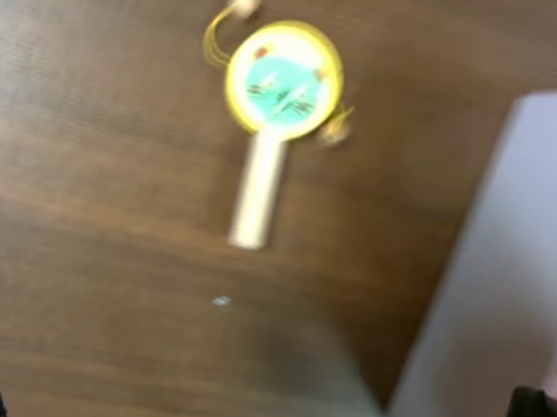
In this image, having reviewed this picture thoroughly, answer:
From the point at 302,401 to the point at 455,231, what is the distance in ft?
0.400

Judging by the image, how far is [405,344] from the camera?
284 mm

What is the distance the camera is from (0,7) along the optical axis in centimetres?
22.1

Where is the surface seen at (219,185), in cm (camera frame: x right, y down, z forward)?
(-2.9, -1.1, 25.1)

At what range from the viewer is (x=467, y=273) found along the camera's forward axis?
261mm

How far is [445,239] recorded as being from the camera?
0.911 feet

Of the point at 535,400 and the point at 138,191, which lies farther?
the point at 138,191

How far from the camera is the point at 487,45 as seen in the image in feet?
0.868

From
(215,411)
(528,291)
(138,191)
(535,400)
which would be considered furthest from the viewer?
(215,411)

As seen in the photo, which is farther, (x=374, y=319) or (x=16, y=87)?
(x=374, y=319)

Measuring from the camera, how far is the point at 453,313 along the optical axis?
0.261m

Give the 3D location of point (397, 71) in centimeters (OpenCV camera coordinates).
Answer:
(5.7, -6.7, 25.8)

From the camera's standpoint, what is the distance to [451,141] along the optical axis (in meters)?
0.270

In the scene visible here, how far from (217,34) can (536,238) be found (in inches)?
6.52

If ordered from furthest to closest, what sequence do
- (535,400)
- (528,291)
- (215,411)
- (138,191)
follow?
1. (215,411)
2. (138,191)
3. (528,291)
4. (535,400)

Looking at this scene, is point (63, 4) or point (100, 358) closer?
point (63, 4)

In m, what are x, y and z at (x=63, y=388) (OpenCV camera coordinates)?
(-0.107, 0.090, 0.252)

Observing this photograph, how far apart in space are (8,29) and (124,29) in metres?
0.049

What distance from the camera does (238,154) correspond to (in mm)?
250

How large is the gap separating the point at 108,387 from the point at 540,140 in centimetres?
23.9

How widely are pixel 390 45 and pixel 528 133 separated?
78 mm

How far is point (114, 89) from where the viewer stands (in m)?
0.235

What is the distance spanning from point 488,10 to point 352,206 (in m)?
0.116
